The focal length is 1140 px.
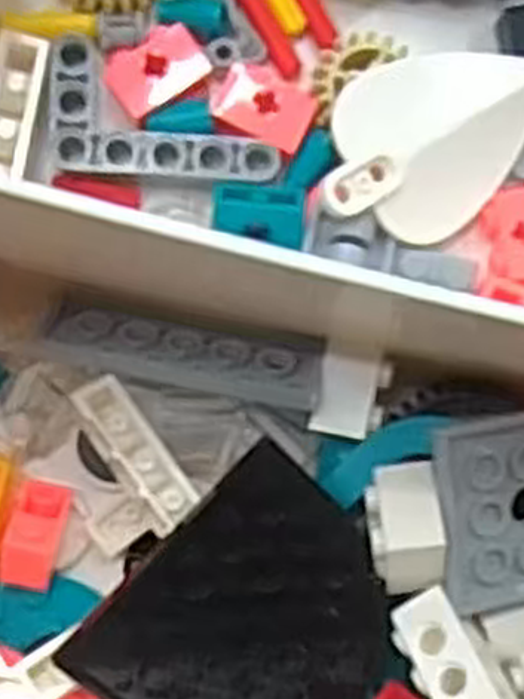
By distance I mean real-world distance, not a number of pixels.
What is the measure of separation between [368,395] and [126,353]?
0.041m

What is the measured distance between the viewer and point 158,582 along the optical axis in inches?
6.78

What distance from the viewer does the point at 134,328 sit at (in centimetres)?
19.7

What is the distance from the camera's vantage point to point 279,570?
7.00 inches

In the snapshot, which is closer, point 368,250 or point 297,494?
point 297,494

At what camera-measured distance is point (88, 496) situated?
0.665 feet

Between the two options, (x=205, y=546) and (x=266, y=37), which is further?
(x=266, y=37)

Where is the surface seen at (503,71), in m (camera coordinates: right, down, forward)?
(0.043, -0.048, 0.207)

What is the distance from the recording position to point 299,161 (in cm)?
20.6

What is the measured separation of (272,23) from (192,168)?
0.031 metres

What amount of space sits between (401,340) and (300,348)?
0.017m

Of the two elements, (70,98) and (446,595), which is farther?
(70,98)

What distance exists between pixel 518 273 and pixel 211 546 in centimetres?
7.6

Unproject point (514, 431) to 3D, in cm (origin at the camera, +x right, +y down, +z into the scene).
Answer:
(4.1, 1.3, 18.1)

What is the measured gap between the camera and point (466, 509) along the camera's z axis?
0.180m

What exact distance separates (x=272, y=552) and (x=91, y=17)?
0.328 ft

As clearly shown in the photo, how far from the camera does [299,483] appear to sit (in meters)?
0.177

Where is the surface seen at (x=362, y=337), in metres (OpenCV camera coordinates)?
(0.017, -0.002, 0.194)

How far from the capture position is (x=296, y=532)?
17.7 centimetres

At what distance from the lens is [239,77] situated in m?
0.208

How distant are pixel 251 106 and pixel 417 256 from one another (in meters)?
0.039
